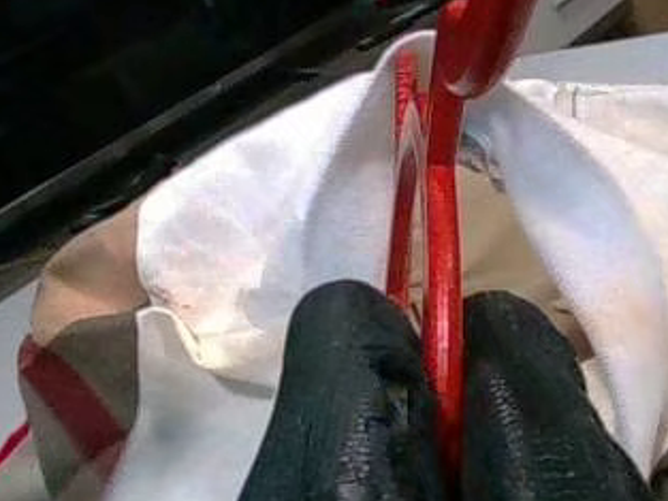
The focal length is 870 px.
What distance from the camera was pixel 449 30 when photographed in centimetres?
8.6

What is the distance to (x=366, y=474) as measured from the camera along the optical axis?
0.210 ft

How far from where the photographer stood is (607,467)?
2.63 inches

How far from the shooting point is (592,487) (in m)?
0.064

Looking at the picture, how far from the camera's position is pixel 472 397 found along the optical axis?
0.251ft

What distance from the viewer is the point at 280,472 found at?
0.067 metres

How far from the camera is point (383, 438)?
67 mm

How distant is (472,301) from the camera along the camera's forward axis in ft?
0.296
